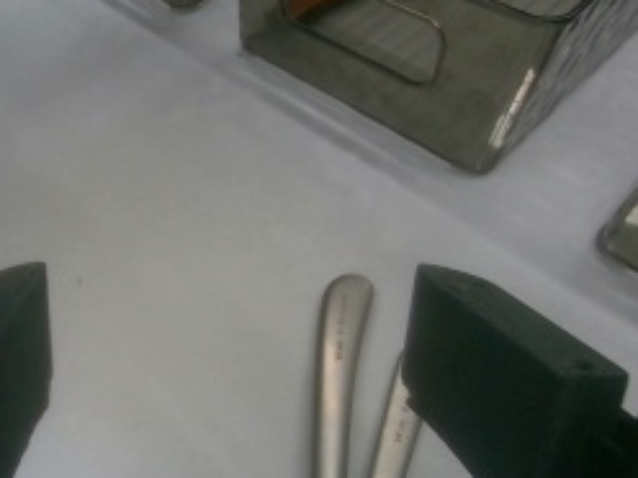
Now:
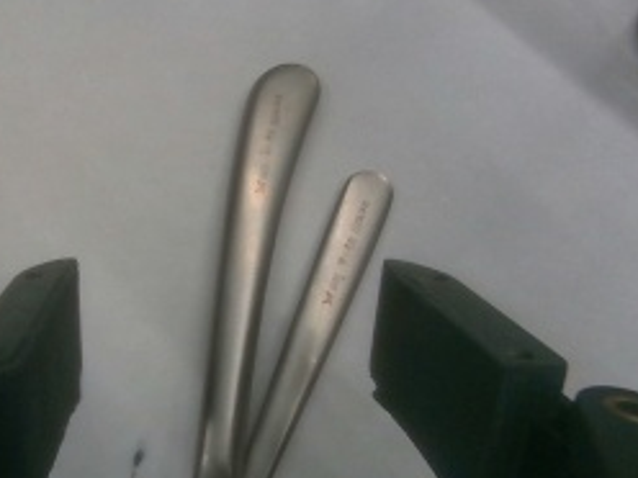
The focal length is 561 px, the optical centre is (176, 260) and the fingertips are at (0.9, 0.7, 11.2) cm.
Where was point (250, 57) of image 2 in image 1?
[321, 271]
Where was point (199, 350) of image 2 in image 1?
[302, 477]
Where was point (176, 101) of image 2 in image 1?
[270, 299]
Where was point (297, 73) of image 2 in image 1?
[356, 280]
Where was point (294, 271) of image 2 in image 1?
[369, 417]
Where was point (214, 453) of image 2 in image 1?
out of view
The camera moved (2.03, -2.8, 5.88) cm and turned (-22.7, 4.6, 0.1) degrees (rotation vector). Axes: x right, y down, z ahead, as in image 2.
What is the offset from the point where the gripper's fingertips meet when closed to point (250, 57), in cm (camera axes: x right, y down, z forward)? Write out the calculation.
Same point in image 1: (321, 271)
Lens distortion: small
With the camera's turn undone = (321, 271) rotated by (22.7, -4.6, -0.1) degrees = (282, 40)
Shift in x = 282 - 250 = 32 px
Pixels from centre = 282 - 176 = 106 px
Depth = (focal length * move right - pixels from centre * move ahead) / shift = (561 * 2.03 - 106 * 5.88) / 32 = (1138.83 - 623.28) / 32 = 515.55 / 32 = 16.1 cm
Right of the camera = (x - centre x) * depth / focal length = (250 - 176) * 16.1 / 561 = 2.1 cm
Down from the camera = (y - centre y) * depth / focal length = (57 - 260) * 16.1 / 561 = -5.8 cm
Offset = (right, down, depth) - fingertips = (2.1, -5.8, 16.1) - (0.9, 0.7, 11.2) = (1.2, -6.5, 4.9) cm
Between the fingers? no
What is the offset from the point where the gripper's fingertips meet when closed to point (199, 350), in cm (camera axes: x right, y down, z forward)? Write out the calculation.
Same point in image 1: (302, 477)
Lens distortion: small
With the camera's turn undone = (302, 477) rotated by (22.7, -4.6, -0.1) degrees = (248, 243)
Shift in y = 243 - 350 = -107 px
Pixels from centre = 243 - 260 = -17 px
Depth = (focal length * move down - pixels from centre * move ahead) / shift = (561 * (-2.8) - (-17) * 5.88) / (-107) = (-1570.8 - (-99.96)) / (-107) = -1470.84 / (-107) = 13.7 cm
Right of the camera = (x - centre x) * depth / focal length = (199 - 176) * 13.7 / 561 = 0.6 cm
Down from the camera = (y - centre y) * depth / focal length = (350 - 260) * 13.7 / 561 = 2.2 cm
Offset = (right, down, depth) - fingertips = (0.6, 2.2, 13.7) - (0.9, 0.7, 11.2) = (-0.3, 1.5, 2.5) cm
Between the fingers? no
